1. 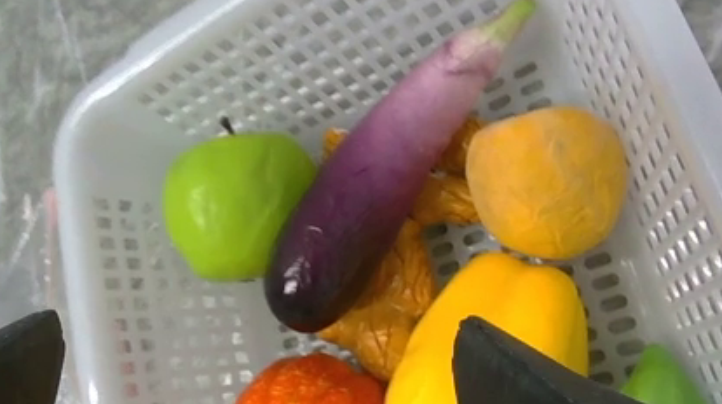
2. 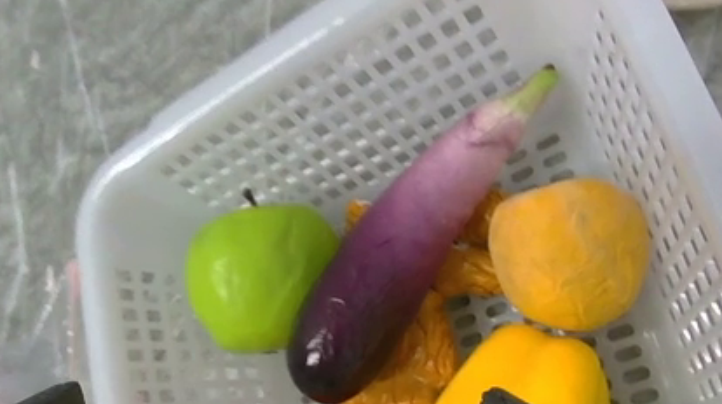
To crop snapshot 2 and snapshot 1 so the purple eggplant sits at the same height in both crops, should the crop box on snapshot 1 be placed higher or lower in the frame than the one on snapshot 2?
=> higher
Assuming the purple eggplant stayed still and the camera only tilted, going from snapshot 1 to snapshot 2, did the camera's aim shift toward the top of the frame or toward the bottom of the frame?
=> toward the top of the frame
